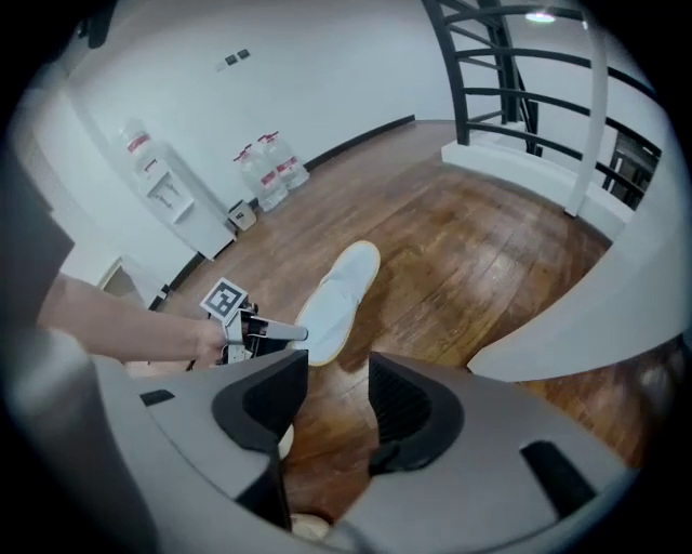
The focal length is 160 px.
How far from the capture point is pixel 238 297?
25.9cm

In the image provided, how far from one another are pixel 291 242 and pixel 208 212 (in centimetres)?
87.4

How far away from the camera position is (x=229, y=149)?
3.698 ft

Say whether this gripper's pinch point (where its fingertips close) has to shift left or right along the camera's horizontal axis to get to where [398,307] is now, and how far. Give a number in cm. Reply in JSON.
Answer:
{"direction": "right", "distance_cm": 14.7}

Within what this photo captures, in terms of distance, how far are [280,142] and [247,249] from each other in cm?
102.9

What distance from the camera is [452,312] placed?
1.148ft

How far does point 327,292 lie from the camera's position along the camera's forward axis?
34.4cm

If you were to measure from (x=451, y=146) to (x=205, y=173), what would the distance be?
1.991 meters

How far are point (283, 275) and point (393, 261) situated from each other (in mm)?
464

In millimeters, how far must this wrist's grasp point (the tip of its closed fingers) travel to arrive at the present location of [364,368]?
307

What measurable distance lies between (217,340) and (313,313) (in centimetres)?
18.5

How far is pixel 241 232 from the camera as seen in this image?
131.3 cm

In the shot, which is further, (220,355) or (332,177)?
(332,177)

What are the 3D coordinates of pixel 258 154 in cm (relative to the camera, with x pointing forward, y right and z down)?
(112.1, -74.1, -102.1)

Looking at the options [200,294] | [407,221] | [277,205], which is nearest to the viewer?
[407,221]

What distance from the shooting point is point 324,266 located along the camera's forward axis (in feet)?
2.047

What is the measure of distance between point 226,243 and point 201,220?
293 mm

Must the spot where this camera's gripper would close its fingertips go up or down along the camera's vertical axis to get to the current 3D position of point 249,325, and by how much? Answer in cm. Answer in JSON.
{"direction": "down", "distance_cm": 3.9}

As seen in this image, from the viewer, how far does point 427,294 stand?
0.402 metres

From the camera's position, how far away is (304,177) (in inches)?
56.31

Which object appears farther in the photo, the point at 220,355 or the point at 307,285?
the point at 307,285

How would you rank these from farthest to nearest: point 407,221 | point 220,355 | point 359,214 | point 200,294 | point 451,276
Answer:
point 200,294
point 359,214
point 407,221
point 451,276
point 220,355

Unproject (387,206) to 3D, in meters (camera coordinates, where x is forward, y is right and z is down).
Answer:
(0.706, 0.194, -0.307)

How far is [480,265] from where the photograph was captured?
15.04 inches

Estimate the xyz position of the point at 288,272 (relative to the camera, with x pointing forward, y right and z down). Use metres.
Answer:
(0.695, -0.252, -0.004)

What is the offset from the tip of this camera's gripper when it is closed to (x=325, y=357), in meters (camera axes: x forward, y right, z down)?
(0.177, -0.029, 0.105)
